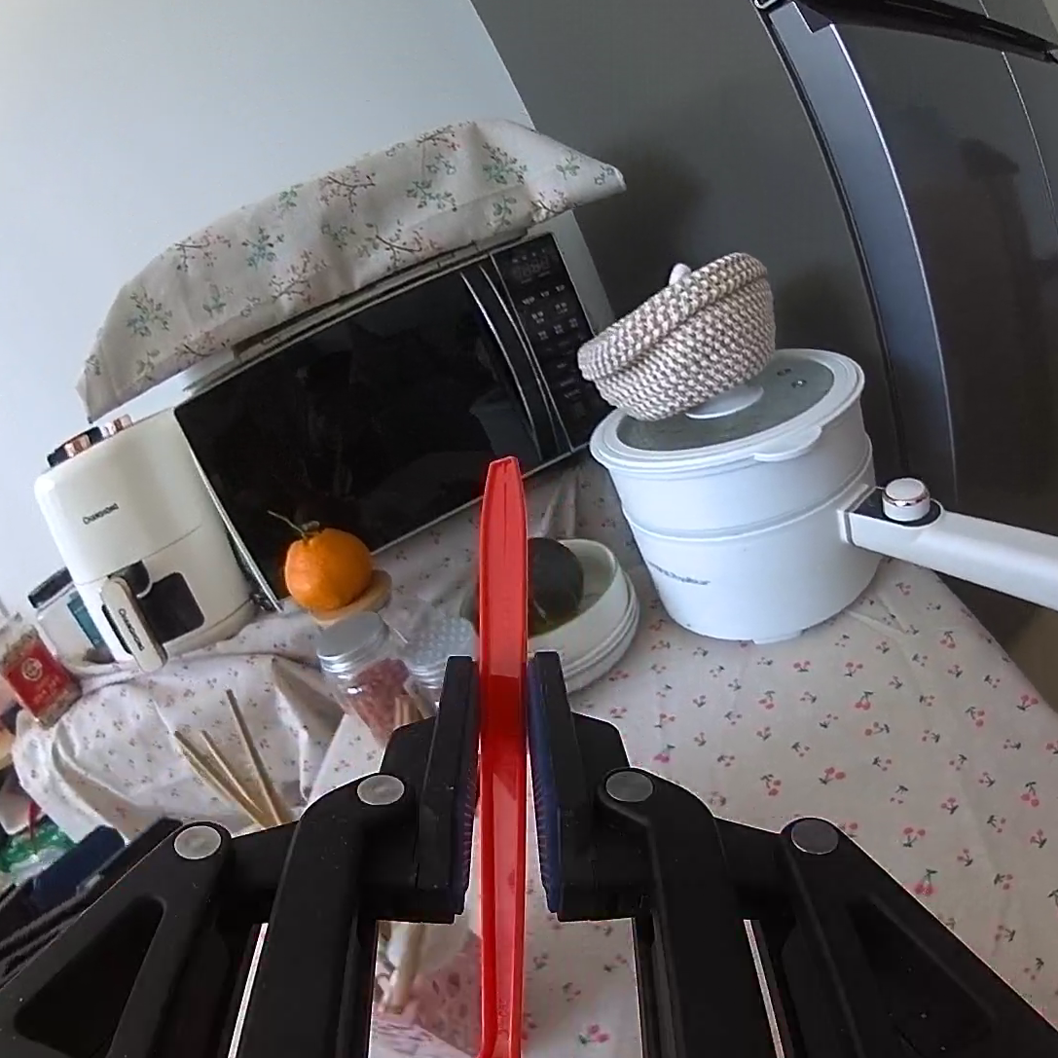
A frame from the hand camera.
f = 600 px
Q1. From this photo, how wide is the microwave near (369, 413)?
A1. Around 25.8 cm, I'd say.

Q2. Is it the microwave near (369, 413) or the red spoon near (499, 650) that's closer to the camera?
A2. Pretty sure it's the red spoon.

Q3. How far is the microwave near (369, 413) located from the red spoon near (499, 650)?
A3. approx 52.2 cm

